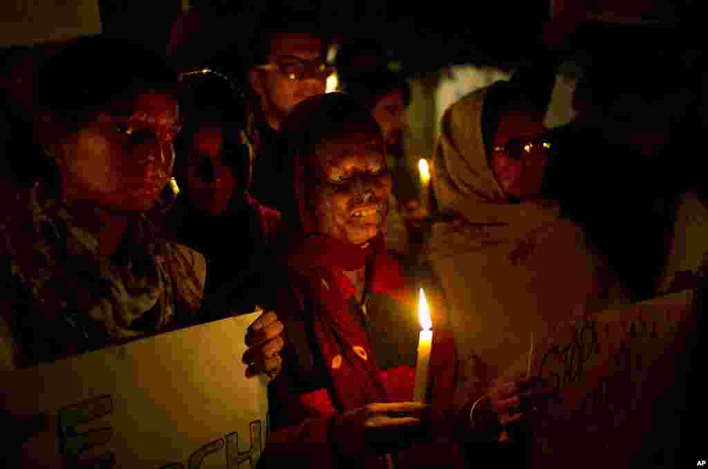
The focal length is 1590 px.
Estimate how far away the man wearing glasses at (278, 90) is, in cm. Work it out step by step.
Opposite edges: (317, 27), (250, 191)
Real span ≈ 29.4 cm
Span in pixels = sqrt((317 - 250)^2 + (191 - 27)^2) = 177 px
Distance = focal length * real span / span in pixels = 1590 * 29.4 / 177 = 264.1 cm
